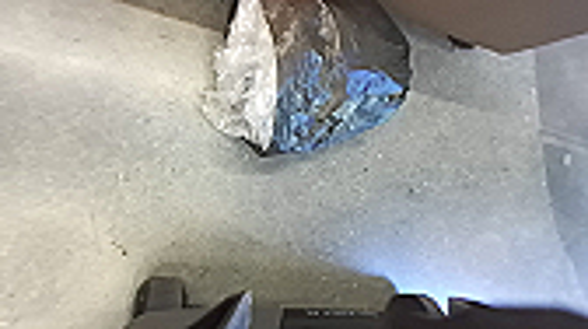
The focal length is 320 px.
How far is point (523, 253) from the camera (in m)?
1.069
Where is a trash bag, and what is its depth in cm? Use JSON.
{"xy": [313, 64], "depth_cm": 49.3}
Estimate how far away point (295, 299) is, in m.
0.696
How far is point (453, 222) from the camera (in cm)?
93.2
